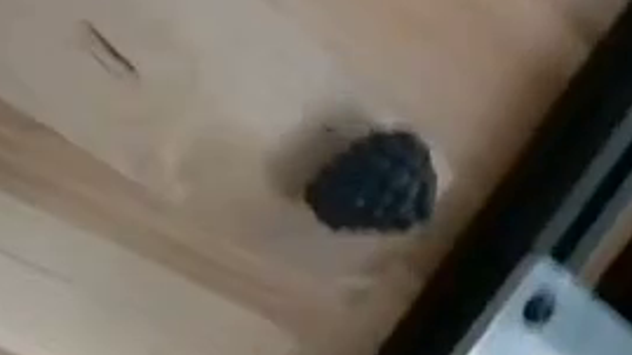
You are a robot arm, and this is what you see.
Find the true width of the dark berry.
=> 28 millimetres.
